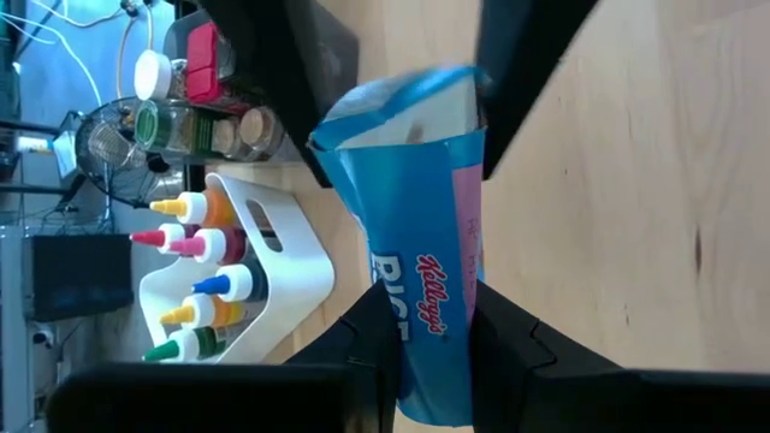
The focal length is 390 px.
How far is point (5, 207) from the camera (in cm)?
267.2
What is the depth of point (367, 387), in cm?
4.8
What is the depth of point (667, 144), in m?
0.22
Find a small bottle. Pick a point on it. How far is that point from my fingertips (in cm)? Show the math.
Where the fingertips would meet: at (424, 288), depth: about 11.0 cm
Small bottle: at (238, 283), depth: about 28.8 cm
Ahead = object depth - fingertip depth = 28.8 - 11.0 = 17.8 cm
Right of the fingertips: about -12.1 cm
Down from the fingertips: about 2.8 cm
Total distance = sqrt(ahead^2 + right^2 + down^2) = sqrt(17.8^2 + (-12.1)^2 + 2.8^2) = 21.7 cm
